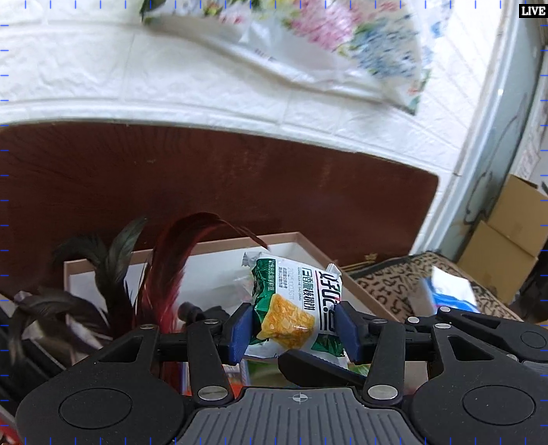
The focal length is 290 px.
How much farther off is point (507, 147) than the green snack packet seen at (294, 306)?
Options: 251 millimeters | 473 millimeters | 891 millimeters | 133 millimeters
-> 891 millimeters
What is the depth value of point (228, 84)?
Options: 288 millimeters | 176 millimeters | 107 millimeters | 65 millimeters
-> 288 millimeters
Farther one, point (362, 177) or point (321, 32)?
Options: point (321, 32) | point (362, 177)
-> point (362, 177)
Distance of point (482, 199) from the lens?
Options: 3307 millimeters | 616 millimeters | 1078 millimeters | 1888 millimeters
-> 1078 millimeters
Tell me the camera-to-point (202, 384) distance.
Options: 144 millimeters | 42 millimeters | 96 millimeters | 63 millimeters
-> 63 millimeters
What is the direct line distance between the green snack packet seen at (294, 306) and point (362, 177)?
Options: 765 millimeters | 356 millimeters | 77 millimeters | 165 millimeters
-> 356 millimeters
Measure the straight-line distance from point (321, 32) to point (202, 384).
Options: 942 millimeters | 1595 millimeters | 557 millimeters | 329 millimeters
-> 329 millimeters
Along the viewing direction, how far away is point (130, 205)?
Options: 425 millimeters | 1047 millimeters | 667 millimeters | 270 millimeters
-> 270 millimeters
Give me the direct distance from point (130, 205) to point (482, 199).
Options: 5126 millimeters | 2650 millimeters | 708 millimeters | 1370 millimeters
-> 1370 millimeters
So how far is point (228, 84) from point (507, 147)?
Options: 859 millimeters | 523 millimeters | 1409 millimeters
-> 1409 millimeters
